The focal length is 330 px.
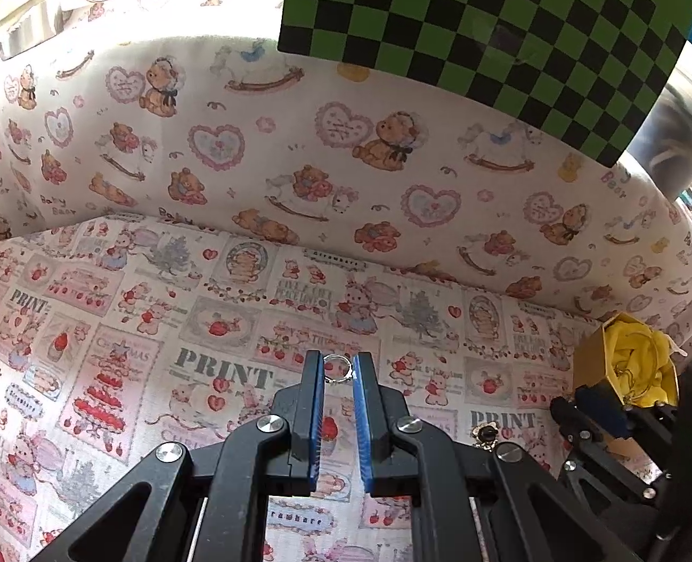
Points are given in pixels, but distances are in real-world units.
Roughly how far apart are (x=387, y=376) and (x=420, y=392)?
23 millimetres

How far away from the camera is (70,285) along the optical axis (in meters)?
0.172

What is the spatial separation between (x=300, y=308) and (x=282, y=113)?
0.371 ft

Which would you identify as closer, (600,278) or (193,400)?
(193,400)

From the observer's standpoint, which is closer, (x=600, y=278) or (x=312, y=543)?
(x=312, y=543)

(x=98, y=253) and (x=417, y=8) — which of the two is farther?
(x=98, y=253)

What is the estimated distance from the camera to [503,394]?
0.194 meters

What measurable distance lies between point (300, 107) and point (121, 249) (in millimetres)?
161

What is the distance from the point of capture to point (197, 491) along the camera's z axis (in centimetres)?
6.3

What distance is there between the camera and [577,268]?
212 millimetres

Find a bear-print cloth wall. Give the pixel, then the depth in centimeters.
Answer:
[336, 161], 17.1 centimeters

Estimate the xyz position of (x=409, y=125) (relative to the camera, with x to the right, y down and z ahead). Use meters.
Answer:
(0.033, -0.078, 0.150)

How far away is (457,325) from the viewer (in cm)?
22.0

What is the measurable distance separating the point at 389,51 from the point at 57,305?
0.248m

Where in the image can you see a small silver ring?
(339, 367)

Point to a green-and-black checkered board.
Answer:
(485, 11)

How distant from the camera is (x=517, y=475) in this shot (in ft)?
0.194

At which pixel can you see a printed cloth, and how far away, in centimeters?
[123, 336], 15.9 centimeters

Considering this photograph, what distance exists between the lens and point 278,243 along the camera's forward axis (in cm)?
22.6

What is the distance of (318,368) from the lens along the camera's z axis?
0.366 ft

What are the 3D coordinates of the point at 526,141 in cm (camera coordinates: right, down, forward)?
(9.7, -7.4, 14.5)
